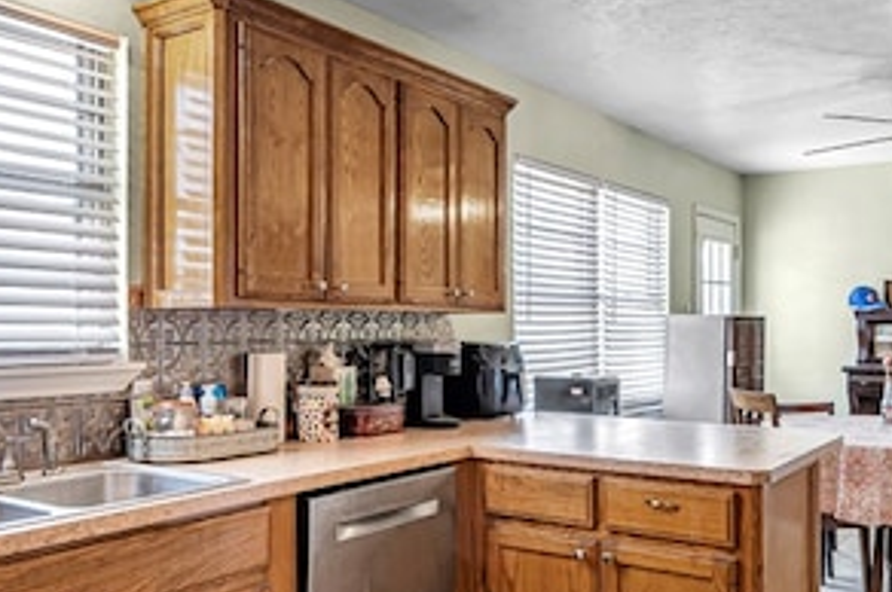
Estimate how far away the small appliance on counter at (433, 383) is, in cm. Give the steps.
Edges: (432, 348), (432, 426)
Physical size ≈ 29.9 cm
Apparent size = 426 - 348 = 78 px
Focal length ≈ 900 px
Depth = focal length · physical size / apparent size = 900 · 29.9 / 78 = 345.0 cm
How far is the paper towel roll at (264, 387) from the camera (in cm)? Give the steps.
Edges: (267, 350), (267, 426)
Physical size ≈ 24.2 cm
Apparent size = 426 - 350 = 76 px
Depth = focal length · physical size / apparent size = 900 · 24.2 / 76 = 286.6 cm
